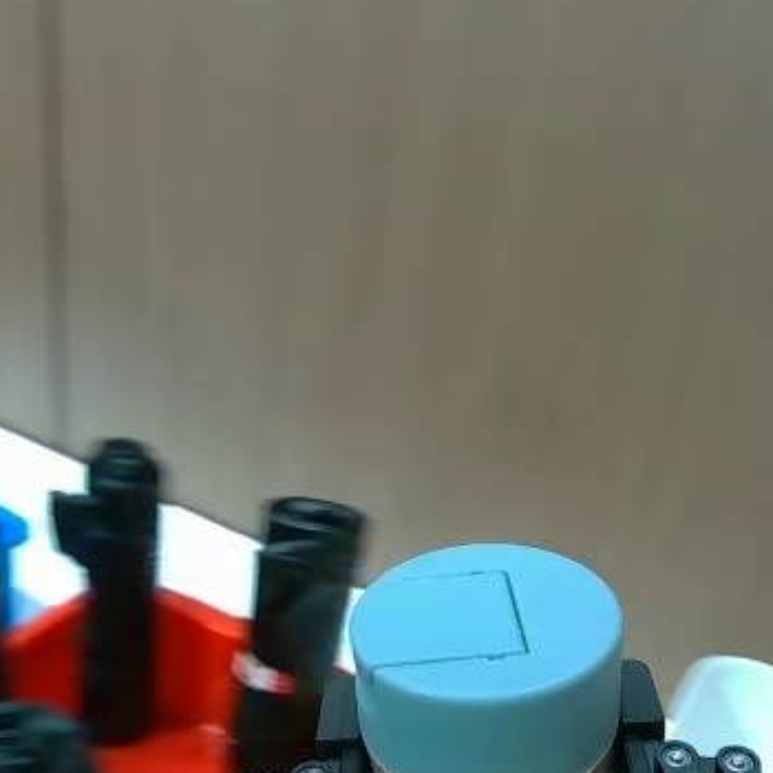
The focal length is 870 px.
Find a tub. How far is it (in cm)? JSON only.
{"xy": [493, 661], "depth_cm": 13.0}
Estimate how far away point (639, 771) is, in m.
0.138
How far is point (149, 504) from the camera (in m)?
0.403
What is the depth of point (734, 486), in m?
0.474
